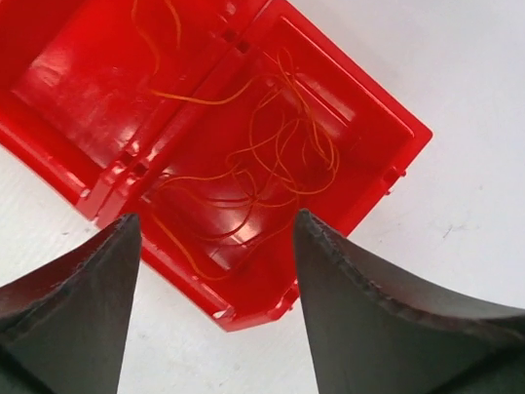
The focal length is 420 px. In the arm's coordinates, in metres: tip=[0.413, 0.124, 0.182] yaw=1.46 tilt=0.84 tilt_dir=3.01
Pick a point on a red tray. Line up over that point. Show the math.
Red tray: pixel (14, 16)
Going straight down, the gripper lands at: (214, 184)
Gap right in the image ≈ -0.116 m
Gap up in the image ≈ 0.104 m
Image right, in the arm's axes = (cos(yaw), sin(yaw)) = (cos(1.46), sin(1.46)) = (0.111, 0.994)
Image up, in the arm's axes = (-sin(yaw), cos(yaw)) = (-0.994, 0.111)
Move = gap right × image right + gap up × image up = -0.116 × (0.111, 0.994) + 0.104 × (-0.994, 0.111) = (-0.116, -0.104) m
Goal = tip + move = (0.413, 0.124) + (-0.116, -0.104) = (0.297, 0.020) m
Distance to move = √((-0.116)² + (-0.104)²) = 0.156 m
Lined up to begin with (within 0.02 m)? 0.156 ≥ 0.02, so no
